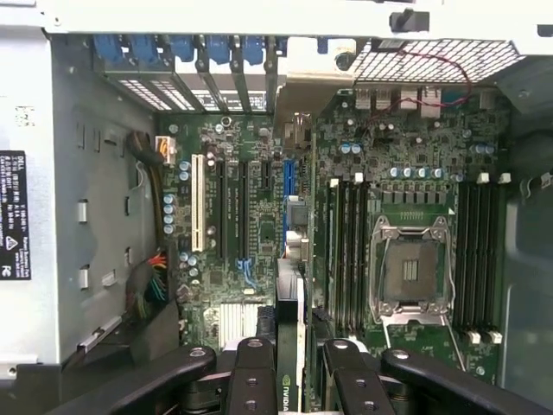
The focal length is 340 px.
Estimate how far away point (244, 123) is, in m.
0.311
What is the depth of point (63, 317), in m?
0.176
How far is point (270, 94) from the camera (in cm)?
25.1
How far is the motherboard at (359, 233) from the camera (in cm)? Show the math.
Actual size ≈ 31.5 cm
Endpoints: (164, 228), (501, 237)
Size in the image = √((501 - 164)² + (237 - 228)²) = 337 px
Depth = focal length · actual size / size in the image = 340 · 31.5 / 337 = 31.8 cm
